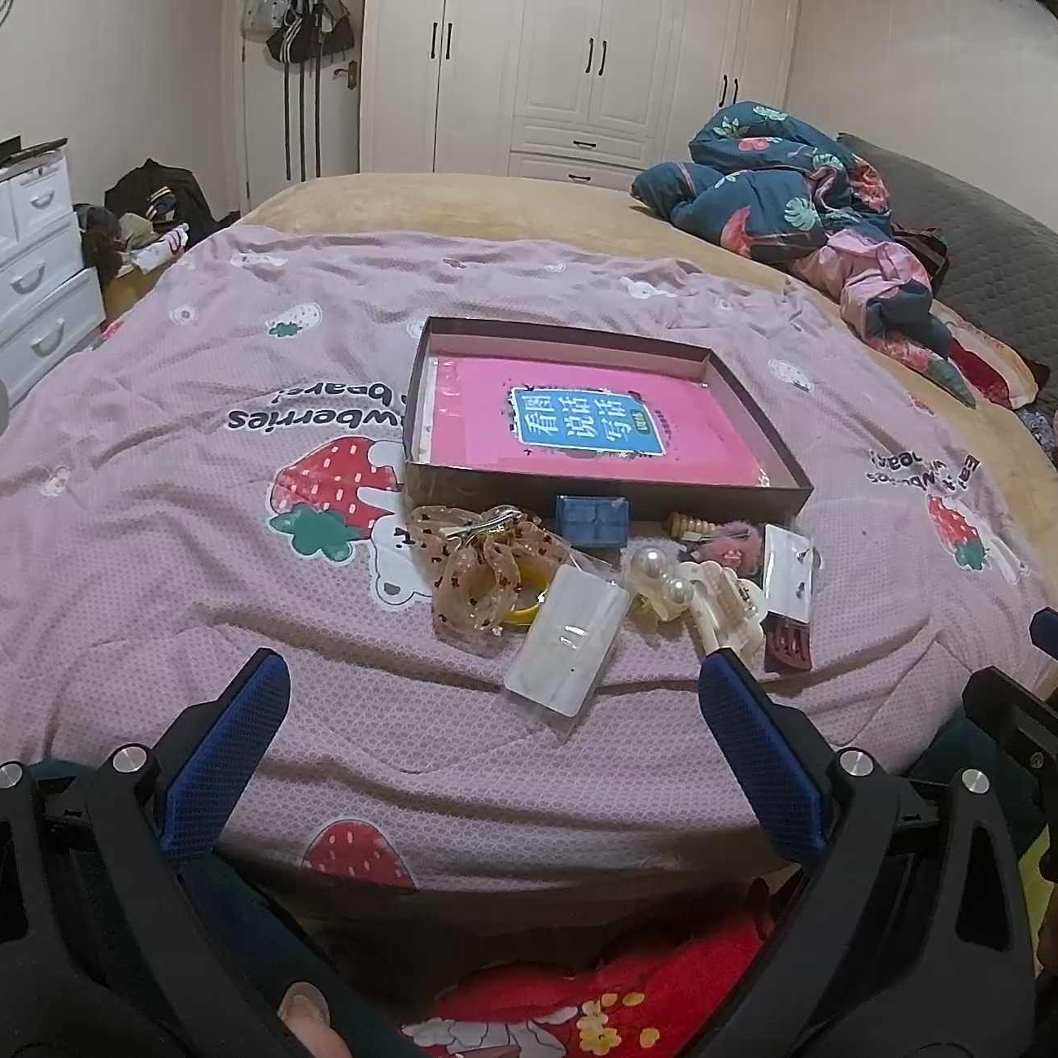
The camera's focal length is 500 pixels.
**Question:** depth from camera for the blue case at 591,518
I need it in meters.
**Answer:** 0.295 meters or so.

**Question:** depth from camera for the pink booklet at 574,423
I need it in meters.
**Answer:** 0.405 meters or so.

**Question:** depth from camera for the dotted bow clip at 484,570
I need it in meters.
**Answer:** 0.254 meters or so.

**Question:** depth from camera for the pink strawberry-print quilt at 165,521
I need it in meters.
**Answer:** 0.283 meters or so.

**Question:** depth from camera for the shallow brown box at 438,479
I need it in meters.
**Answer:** 0.303 meters or so.

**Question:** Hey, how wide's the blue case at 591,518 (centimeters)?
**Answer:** 3.0 centimeters wide.

